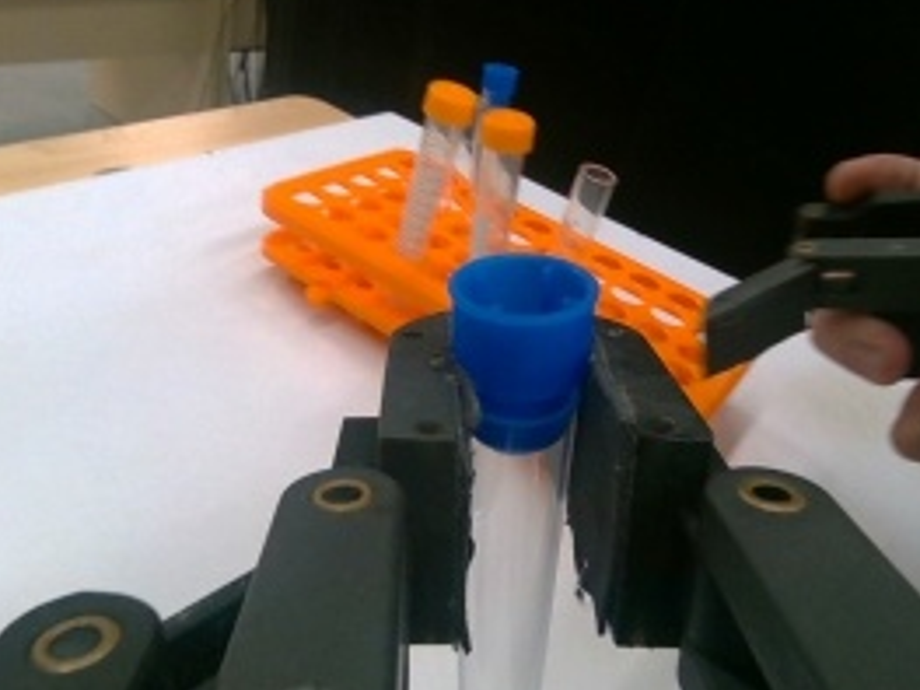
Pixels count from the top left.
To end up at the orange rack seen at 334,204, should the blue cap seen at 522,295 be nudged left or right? left
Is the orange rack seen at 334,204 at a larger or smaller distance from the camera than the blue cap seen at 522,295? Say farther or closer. farther
